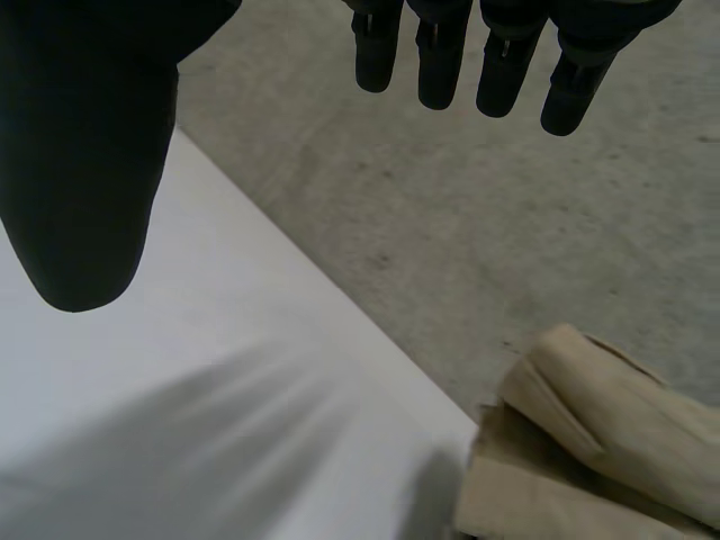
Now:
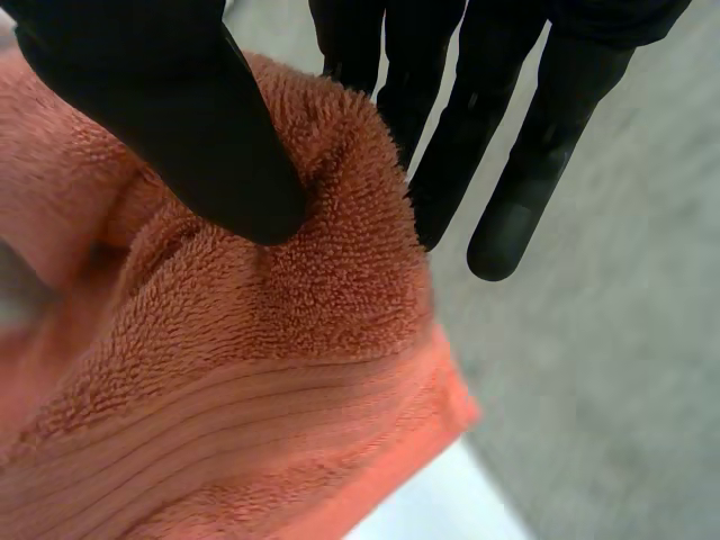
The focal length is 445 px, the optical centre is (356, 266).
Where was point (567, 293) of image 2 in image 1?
[448, 182]
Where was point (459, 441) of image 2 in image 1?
[371, 337]
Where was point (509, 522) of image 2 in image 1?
[427, 398]
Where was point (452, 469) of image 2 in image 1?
[366, 354]
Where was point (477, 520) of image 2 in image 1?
[395, 391]
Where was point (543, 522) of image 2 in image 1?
[461, 401]
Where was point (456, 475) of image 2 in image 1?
[369, 358]
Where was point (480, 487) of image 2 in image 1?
[396, 371]
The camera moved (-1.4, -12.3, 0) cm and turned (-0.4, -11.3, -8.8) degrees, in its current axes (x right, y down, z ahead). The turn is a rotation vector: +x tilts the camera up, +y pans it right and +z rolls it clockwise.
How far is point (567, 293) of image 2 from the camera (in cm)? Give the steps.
Match in image 1: (448, 182)
Lens distortion: small
Corrected for the turn = (448, 182) rotated by (0.4, 11.3, 8.8) degrees = (558, 196)
Parallax in y = 196 - 293 = -97 px
Pixels from centre = 196 - 266 = -70 px
Depth = (focal length · move down - pixels from centre · move ahead) / parallax = (445 · (-12.3) - (-70) · 0) / (-97) = (-5473.5 - 0) / (-97) = -5473.5 / (-97) = 56.4 cm
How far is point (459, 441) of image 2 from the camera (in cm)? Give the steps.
Match in image 1: (371, 337)
Lens distortion: small
Corrected for the turn = (371, 337) rotated by (0.4, 11.3, 8.8) degrees = (449, 344)
Parallax in y = 344 - 441 = -97 px
Pixels from centre = 344 - 266 = 78 px
Depth = (focal length · move down - pixels from centre · move ahead) / parallax = (445 · (-12.3) - 78 · 0) / (-97) = (-5473.5 - 0) / (-97) = -5473.5 / (-97) = 56.4 cm
